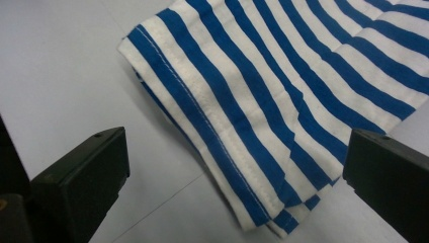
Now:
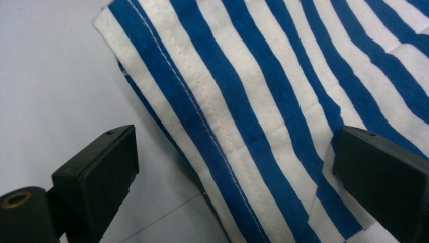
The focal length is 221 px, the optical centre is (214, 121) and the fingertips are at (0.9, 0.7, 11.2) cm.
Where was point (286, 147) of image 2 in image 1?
[263, 124]
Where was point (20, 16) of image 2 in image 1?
[44, 49]
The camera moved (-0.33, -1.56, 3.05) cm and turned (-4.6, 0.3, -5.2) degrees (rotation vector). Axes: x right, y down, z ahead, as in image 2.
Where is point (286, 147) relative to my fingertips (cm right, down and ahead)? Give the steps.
Same point in image 1: (263, 124)
Lens distortion: small
Corrected for the turn = (263, 124) rotated by (4.6, -0.3, 5.2) degrees = (262, 111)
Shift in y = 111 − 147 = -36 px
Pixels from centre = 111 − 121 = -10 px
Depth = (focal length × move down − pixels from centre × move ahead) ÷ shift = (221 × (-1.56) − (-10) × 3.05) ÷ (-36) = (-344.76 − (-30.5)) ÷ (-36) = -314.26 ÷ (-36) = 8.7 cm
Right of the camera = (x − centre x) × depth ÷ focal length = (286 − 214) × 8.7 ÷ 221 = 2.8 cm
Down from the camera = (y − centre y) × depth ÷ focal length = (147 − 121) × 8.7 ÷ 221 = 1.0 cm
Offset = (right, down, depth) − fingertips = (2.8, 1.0, 8.7) − (0.9, 0.7, 11.2) = (1.9, 0.3, -2.5) cm
Would the fingertips close on that exact spot? maybe
